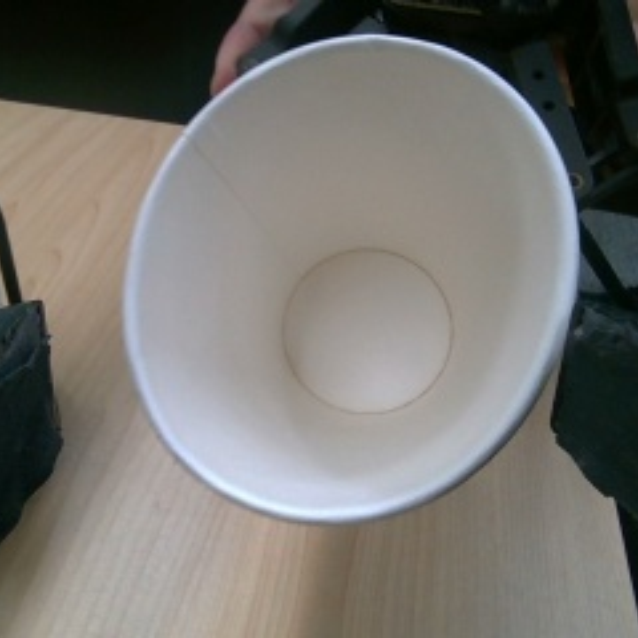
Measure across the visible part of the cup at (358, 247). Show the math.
Real size ≈ 9.0 cm
Opposite edges: (287, 516), (414, 41)
Apparent size = √((414 - 287)² + (516 - 41)²) = 492 px
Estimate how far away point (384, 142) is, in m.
0.13
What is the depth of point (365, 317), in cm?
15.8
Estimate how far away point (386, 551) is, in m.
0.25
